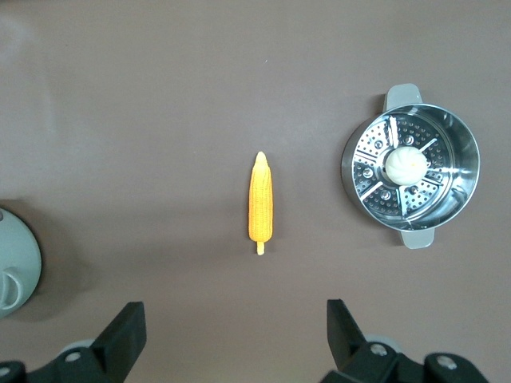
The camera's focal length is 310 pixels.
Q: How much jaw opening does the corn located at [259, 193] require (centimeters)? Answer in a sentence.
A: The width across the corn located at [259, 193] works out to 4.6 centimeters.
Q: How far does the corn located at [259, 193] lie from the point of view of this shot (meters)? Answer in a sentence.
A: Along the camera's viewing axis, the corn located at [259, 193] is 0.614 meters out.
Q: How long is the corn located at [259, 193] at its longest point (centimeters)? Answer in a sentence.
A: Measured along its longest side, the corn located at [259, 193] is about 21.4 centimeters.
